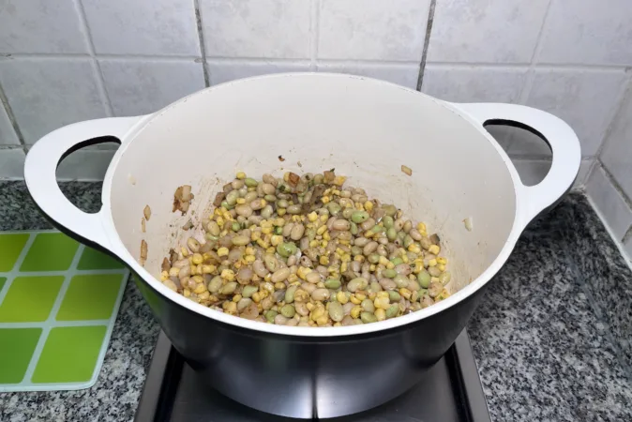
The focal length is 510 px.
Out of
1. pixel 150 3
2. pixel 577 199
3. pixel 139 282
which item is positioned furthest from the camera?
pixel 577 199

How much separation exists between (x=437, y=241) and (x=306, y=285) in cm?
20

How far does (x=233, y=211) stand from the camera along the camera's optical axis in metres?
0.75

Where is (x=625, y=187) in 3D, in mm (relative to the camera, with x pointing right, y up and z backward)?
(443, 34, -724)

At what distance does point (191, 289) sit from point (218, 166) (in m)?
0.18

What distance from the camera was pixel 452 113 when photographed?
60cm

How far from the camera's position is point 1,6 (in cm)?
64

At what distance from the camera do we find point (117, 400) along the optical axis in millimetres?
646

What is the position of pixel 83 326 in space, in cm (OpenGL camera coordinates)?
(-33, -16, -72)

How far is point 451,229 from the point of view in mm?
687

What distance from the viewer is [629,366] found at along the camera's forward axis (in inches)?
26.9

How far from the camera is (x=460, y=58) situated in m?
0.69

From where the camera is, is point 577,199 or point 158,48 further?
point 577,199

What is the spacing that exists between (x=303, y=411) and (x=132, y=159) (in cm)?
33

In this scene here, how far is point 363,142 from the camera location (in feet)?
2.38

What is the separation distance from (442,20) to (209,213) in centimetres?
42

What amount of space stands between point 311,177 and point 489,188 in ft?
0.93

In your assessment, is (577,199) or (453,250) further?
(577,199)

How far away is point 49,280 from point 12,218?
0.15 m

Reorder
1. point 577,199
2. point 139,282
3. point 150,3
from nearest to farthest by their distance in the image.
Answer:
point 139,282 < point 150,3 < point 577,199

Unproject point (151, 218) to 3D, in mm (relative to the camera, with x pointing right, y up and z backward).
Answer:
(-205, -9, -632)

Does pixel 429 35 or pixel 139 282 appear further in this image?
pixel 429 35

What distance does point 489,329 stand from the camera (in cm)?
73
